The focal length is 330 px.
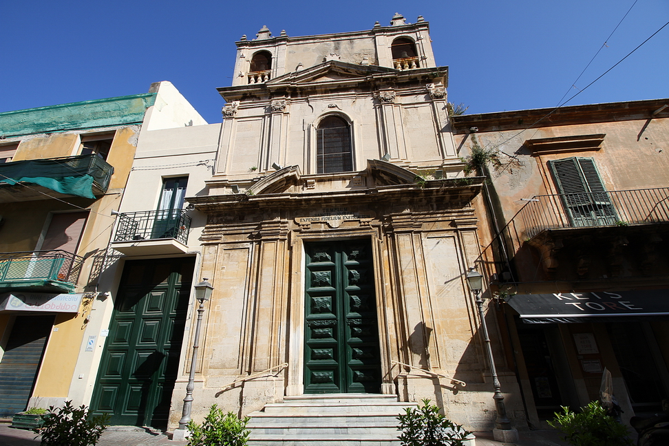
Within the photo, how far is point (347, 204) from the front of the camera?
370 inches

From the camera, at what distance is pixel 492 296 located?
8.09 m

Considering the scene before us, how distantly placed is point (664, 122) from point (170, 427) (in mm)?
16137

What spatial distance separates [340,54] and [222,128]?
540 centimetres

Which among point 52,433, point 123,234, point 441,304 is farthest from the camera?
point 123,234

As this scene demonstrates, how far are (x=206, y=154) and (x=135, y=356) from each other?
631 cm

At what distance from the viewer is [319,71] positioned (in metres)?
11.9

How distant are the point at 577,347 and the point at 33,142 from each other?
60.1 feet

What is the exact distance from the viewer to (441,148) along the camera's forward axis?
10.1 metres

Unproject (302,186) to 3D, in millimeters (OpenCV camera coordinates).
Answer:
(-971, -1117, 10078)

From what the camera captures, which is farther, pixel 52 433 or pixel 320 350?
pixel 320 350

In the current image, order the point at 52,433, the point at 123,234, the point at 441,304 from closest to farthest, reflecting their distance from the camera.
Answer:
the point at 52,433 < the point at 441,304 < the point at 123,234

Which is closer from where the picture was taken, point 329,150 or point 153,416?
point 153,416

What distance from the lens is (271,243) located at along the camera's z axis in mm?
9055

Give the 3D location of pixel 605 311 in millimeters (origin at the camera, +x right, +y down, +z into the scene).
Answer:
(5683, 1856, 6973)

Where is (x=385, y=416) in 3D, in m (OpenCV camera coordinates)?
(0.99, 3.73, 6.43)

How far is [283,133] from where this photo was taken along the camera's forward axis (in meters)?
11.0

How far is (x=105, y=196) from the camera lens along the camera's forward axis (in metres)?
10.8

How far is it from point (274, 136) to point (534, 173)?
800 centimetres

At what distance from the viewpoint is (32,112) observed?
12977 millimetres

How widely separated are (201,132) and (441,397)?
419 inches

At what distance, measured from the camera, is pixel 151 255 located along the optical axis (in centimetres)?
973
